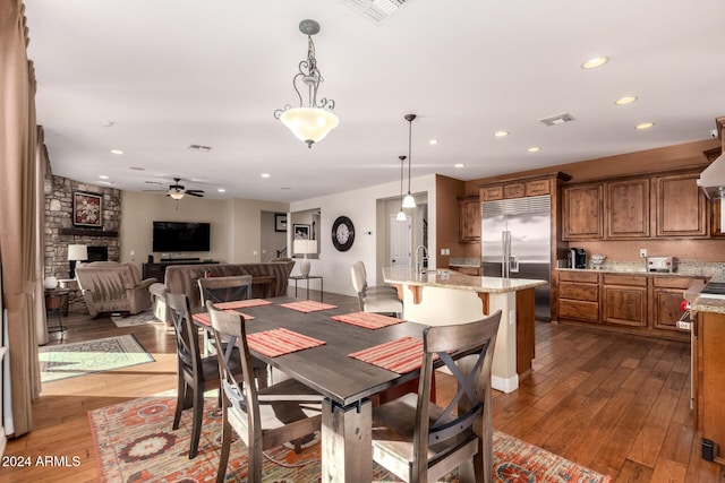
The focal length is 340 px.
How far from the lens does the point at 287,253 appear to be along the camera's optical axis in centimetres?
1094

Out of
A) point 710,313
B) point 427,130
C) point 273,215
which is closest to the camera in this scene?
point 710,313

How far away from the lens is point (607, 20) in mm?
2068

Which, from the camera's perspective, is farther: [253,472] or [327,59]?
[327,59]

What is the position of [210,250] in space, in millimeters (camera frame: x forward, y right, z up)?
(9820, -4461, -265)

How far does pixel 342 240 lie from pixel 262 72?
19.8 feet

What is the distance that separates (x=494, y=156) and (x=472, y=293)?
9.64 ft

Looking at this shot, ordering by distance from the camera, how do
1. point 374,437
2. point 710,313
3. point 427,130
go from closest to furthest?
point 374,437
point 710,313
point 427,130

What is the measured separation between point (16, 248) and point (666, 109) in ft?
18.1

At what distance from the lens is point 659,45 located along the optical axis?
7.58 feet

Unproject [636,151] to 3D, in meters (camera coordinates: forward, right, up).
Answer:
(4.96, 4.04, 1.34)

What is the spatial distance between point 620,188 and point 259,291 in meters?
5.91

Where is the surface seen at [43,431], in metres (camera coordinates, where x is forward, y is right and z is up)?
(2.22, -2.11, -1.26)

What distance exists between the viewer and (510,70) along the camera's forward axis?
2.68m

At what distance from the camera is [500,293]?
9.13 feet

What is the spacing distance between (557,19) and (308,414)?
267 cm

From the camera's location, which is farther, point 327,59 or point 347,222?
point 347,222

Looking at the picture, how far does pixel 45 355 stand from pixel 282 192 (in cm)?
581

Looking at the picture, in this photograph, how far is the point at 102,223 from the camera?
7961mm

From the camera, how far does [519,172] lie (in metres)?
6.26

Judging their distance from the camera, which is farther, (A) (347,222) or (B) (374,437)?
(A) (347,222)

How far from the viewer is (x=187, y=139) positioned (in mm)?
4473

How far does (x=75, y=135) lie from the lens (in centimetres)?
426
